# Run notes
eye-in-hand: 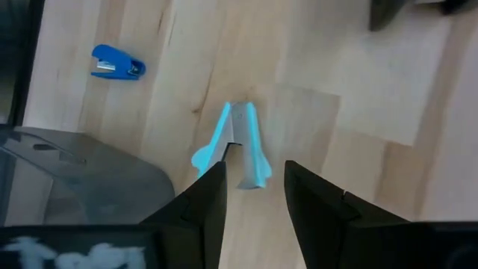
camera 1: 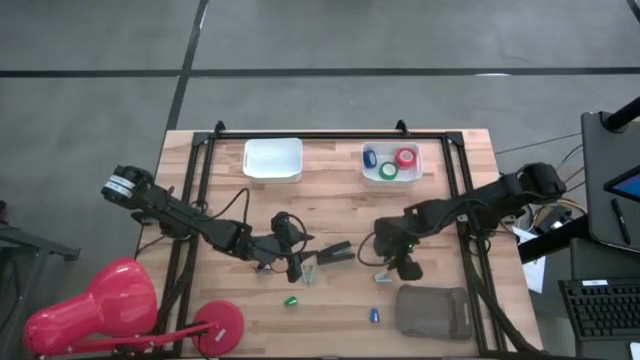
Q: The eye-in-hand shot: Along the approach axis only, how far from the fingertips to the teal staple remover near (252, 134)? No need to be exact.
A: 5 cm.
